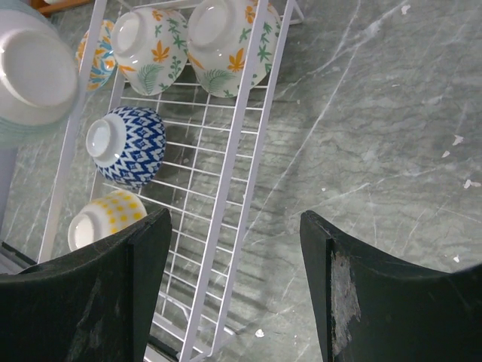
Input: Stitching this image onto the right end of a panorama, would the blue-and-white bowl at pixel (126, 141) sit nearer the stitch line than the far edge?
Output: yes
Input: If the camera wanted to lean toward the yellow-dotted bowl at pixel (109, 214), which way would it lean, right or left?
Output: left
